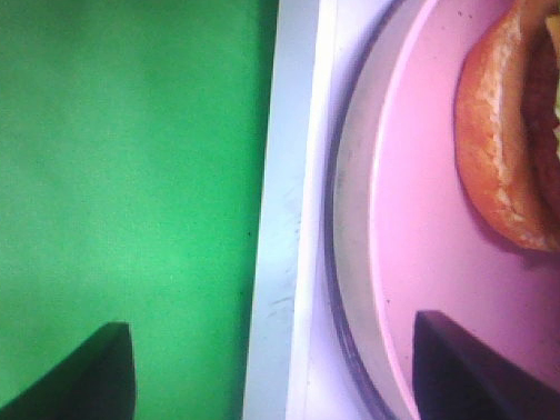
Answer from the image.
sideways and up-down TCP shift to the burger seen at <540, 86>: right 10 cm, up 4 cm
the green cloth seen at <91, 96> alignment move from the tool axis: left 6 cm, up 4 cm
the green cloth seen at <91, 96> forward separation from the jaw tips along the gripper's axis: 10 cm
the round pink plate seen at <415, 249> left/right of gripper: right
the round pink plate seen at <415, 249> forward separation from the jaw tips along the gripper's axis: 10 cm
